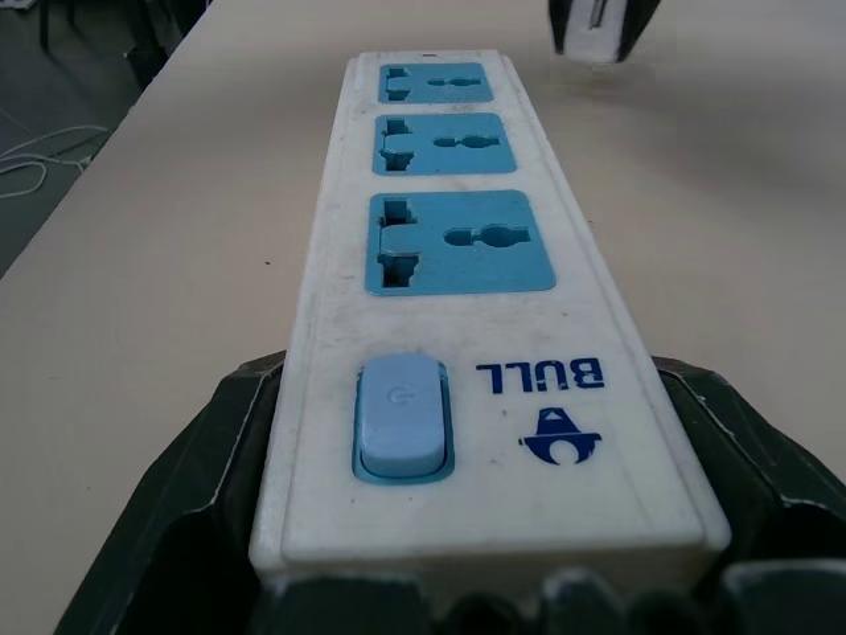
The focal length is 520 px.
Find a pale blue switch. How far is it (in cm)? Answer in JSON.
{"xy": [401, 413], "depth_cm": 6.5}
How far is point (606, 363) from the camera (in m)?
0.073
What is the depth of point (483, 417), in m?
0.068
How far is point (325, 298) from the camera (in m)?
0.085
